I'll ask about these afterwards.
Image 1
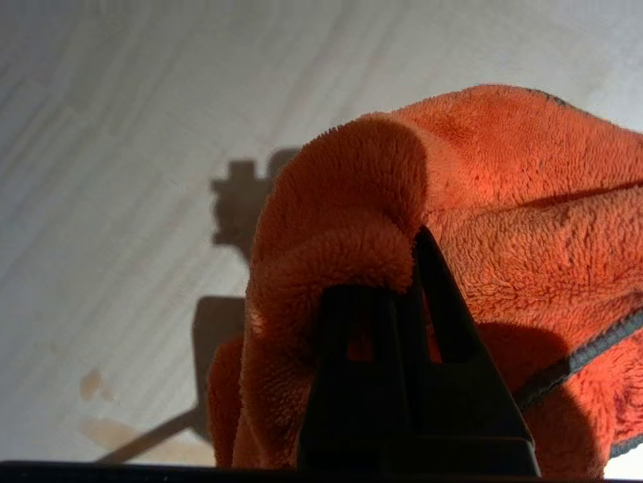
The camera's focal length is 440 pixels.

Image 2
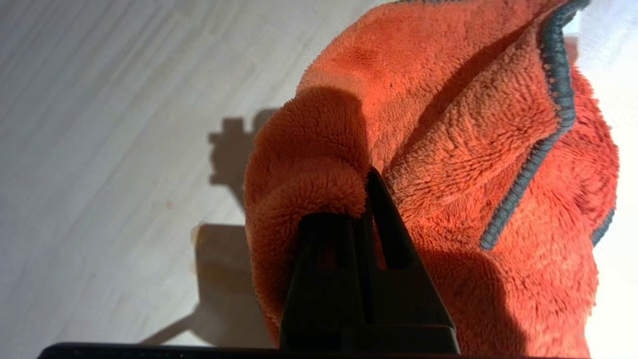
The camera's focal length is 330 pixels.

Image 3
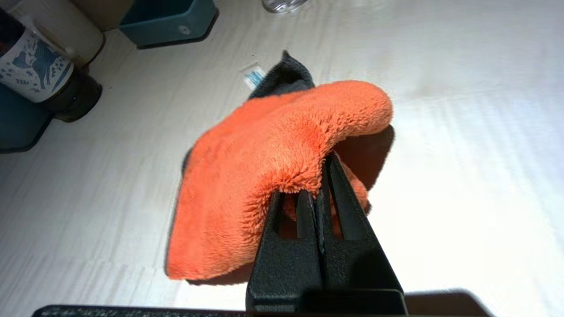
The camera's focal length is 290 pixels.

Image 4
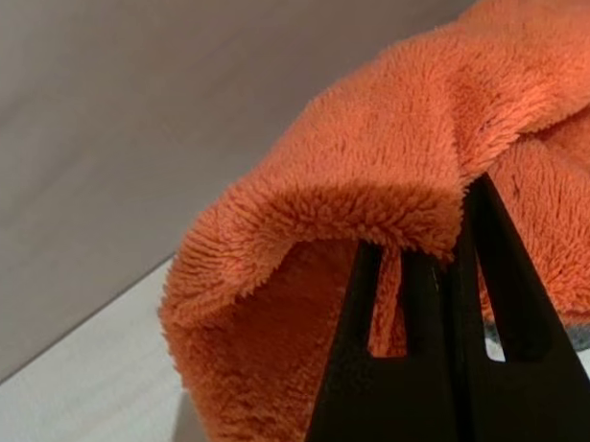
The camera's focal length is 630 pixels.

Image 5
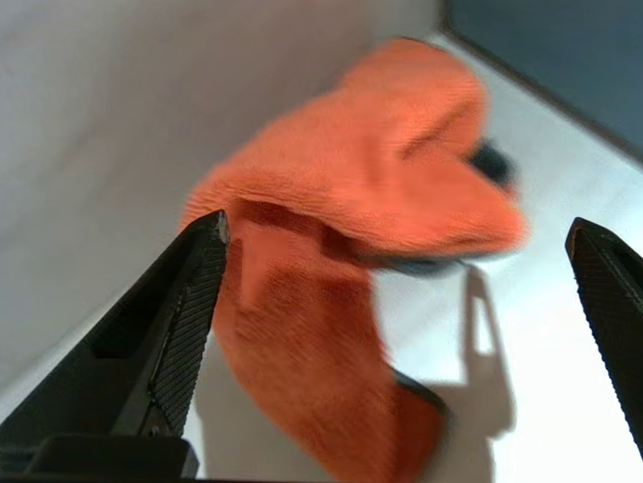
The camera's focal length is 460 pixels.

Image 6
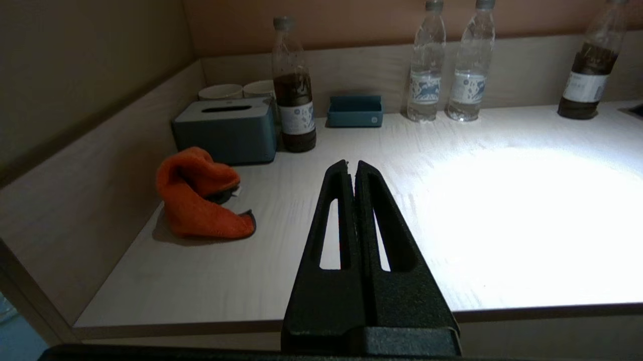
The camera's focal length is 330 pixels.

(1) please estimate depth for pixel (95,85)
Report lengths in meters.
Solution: 0.389
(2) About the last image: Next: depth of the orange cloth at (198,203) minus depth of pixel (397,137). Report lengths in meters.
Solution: -0.231
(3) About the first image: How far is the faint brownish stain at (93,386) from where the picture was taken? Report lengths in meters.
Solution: 0.174
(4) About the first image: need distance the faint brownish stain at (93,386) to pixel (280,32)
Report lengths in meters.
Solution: 0.156
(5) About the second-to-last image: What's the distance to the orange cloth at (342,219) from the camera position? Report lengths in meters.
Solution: 0.136
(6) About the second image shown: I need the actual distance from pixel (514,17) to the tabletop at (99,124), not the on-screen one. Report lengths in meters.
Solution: 0.204
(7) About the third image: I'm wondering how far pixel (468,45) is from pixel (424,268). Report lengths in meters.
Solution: 0.166
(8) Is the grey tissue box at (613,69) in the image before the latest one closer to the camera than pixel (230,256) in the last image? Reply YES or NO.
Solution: YES
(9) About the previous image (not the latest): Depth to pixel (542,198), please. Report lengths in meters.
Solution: 0.221
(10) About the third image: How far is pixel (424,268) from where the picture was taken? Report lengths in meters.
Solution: 0.153
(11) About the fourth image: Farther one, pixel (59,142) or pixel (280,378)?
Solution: pixel (59,142)
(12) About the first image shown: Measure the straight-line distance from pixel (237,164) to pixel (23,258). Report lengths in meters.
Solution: 0.096
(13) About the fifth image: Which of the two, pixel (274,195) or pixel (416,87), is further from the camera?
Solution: pixel (416,87)
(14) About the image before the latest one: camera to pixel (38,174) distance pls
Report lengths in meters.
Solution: 0.176
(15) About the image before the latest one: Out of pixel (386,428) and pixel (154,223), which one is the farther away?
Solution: pixel (154,223)
